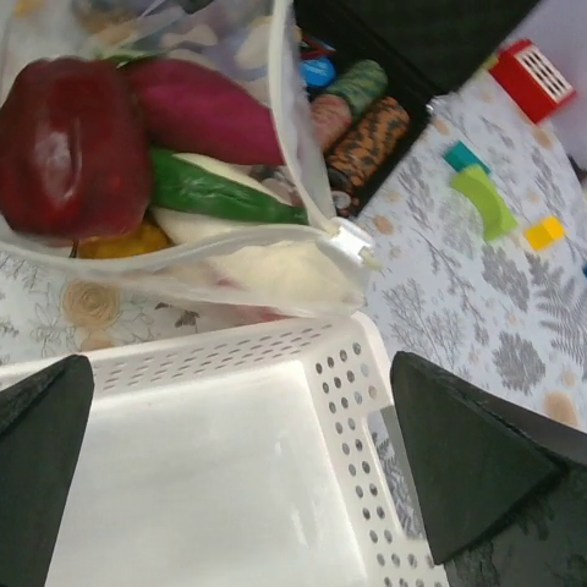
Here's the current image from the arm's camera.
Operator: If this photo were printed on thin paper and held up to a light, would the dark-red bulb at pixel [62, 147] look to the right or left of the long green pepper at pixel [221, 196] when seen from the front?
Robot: Left.
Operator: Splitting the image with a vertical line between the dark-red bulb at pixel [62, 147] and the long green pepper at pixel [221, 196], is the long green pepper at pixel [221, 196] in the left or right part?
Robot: Right.
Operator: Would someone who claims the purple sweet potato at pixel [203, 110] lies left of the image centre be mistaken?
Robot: No.
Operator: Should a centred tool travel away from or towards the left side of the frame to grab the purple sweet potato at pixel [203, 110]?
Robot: Towards.
